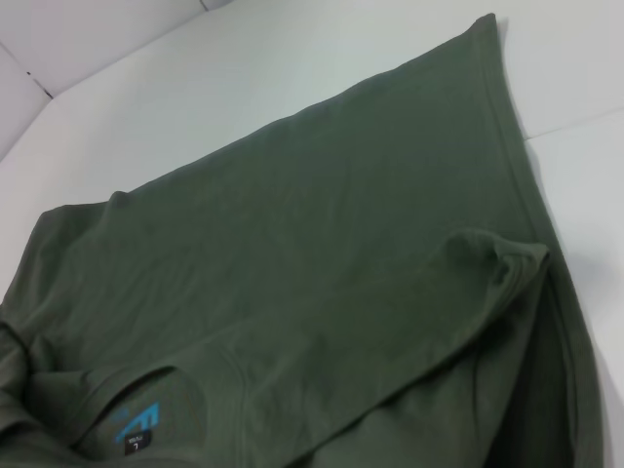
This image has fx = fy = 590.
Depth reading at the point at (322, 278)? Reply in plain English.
The camera is separated from the point at (322, 278) by 36.9 centimetres.
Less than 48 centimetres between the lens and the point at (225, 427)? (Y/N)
Y
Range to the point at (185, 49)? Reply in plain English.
As far as I can tell, the point at (185, 49) is 90.8 centimetres from the camera.
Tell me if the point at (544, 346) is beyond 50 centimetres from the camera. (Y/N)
N
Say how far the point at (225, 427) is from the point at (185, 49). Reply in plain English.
Measured in 3D, the distance from the point at (225, 427) to the point at (185, 49) is 72.0 centimetres.
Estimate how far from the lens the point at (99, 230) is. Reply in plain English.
The point at (99, 230) is at a depth of 60.1 centimetres.
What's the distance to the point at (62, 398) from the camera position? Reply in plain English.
Measured from the camera, the point at (62, 398) is 42.4 centimetres away.
